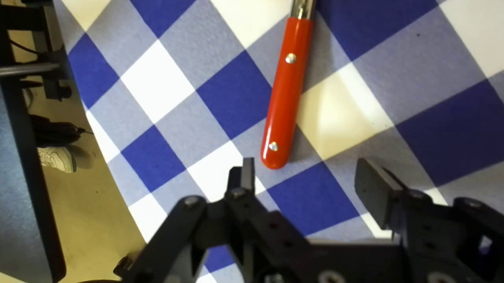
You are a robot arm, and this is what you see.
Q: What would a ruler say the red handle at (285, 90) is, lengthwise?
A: 0.085 m
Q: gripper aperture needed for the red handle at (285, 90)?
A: 0.016 m
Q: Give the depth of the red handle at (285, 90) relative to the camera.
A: 0.159 m
